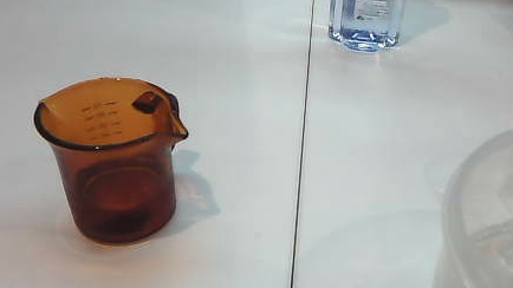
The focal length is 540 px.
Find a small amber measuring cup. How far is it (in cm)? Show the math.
Pixel: (112, 130)
Opposite edges: (92, 79), (154, 231)
Size in the image = √((154 - 92)² + (231 - 79)²) = 164 px
Physical size ≈ 8.0 cm
Distance from the camera = focal length × physical size / size in the image = 540 × 8.0 / 164 = 26.3 cm
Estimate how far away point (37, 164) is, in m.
0.303
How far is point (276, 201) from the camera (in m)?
0.295
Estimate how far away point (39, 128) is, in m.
0.226
